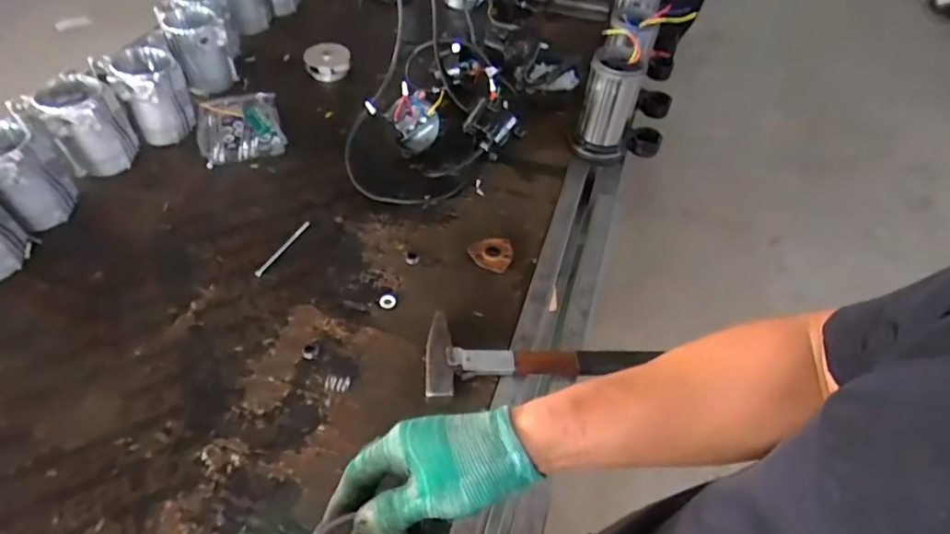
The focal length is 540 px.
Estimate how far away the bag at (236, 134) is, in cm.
102.7
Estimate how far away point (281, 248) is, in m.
0.86
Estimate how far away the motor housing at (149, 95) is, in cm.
97.9
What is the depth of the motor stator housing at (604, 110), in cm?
97.8
